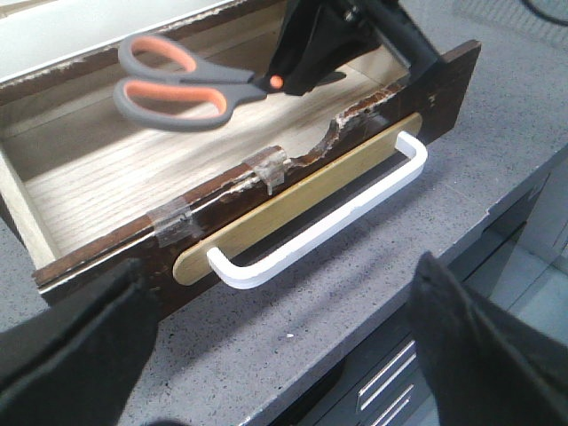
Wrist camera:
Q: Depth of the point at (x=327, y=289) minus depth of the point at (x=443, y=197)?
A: -6.3 cm
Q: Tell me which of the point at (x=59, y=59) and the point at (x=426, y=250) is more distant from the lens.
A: the point at (x=426, y=250)
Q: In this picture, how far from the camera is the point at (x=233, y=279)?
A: 23.0 cm
